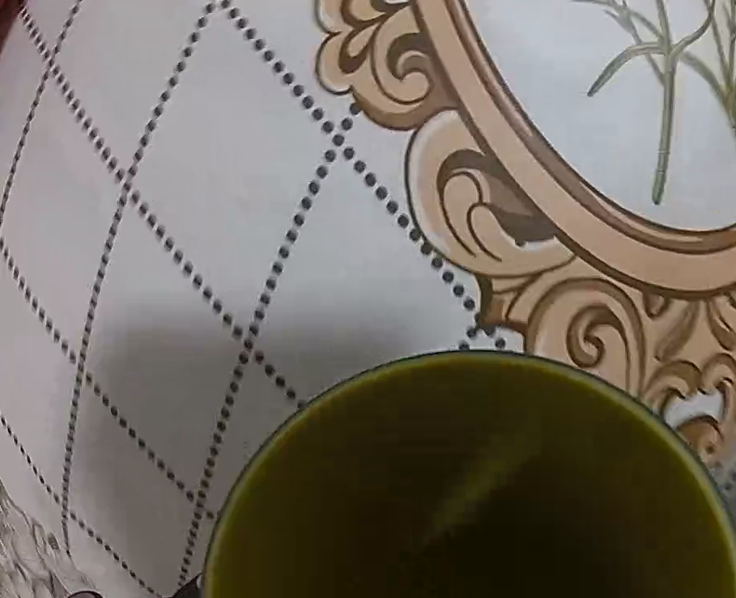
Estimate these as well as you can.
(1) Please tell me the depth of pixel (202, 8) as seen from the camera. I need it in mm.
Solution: Approximately 129 millimeters.
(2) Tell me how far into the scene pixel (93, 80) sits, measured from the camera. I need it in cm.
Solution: Its depth is about 13.7 centimeters.
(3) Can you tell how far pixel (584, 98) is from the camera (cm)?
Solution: Somewhere near 12.3 centimeters.
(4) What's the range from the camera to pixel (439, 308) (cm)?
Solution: 13.8 centimeters, roughly.
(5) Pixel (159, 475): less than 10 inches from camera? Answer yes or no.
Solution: Yes
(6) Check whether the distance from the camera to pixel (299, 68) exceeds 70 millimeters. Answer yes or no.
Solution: Yes
